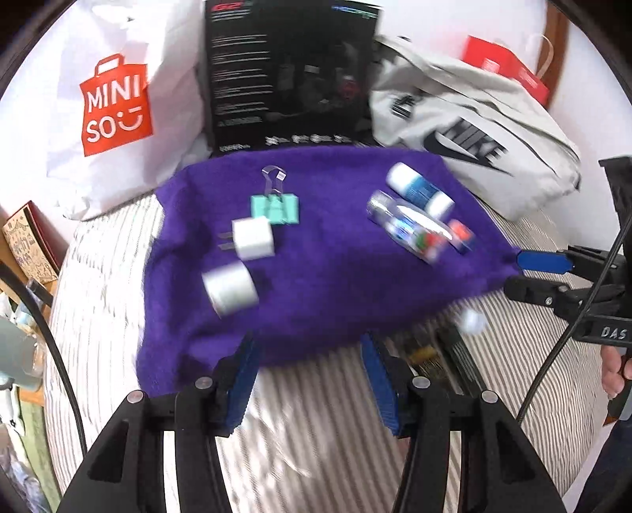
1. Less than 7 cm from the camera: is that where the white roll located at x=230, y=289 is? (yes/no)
no
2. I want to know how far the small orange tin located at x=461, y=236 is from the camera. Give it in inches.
8.5 in or so.
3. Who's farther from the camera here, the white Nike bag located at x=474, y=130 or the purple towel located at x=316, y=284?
The white Nike bag lies farther out.
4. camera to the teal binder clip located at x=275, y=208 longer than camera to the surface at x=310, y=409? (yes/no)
yes
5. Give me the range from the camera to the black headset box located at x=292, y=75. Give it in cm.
Roughly 21.8 cm.
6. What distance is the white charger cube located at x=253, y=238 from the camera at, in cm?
18.1 cm from the camera.
